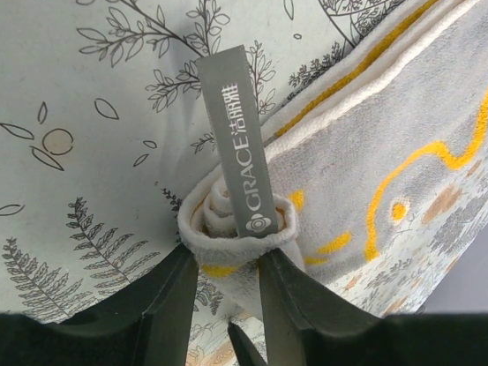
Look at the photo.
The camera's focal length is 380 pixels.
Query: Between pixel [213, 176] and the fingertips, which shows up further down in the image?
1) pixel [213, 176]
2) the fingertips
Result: 2
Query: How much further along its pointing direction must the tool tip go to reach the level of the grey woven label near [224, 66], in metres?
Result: 0.010 m
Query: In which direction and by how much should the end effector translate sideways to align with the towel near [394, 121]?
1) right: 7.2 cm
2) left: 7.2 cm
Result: 1
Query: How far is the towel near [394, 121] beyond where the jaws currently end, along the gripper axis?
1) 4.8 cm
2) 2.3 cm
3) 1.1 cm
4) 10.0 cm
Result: 1
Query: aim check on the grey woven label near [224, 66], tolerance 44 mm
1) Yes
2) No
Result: 2
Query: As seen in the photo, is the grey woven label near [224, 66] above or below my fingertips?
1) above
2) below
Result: 1
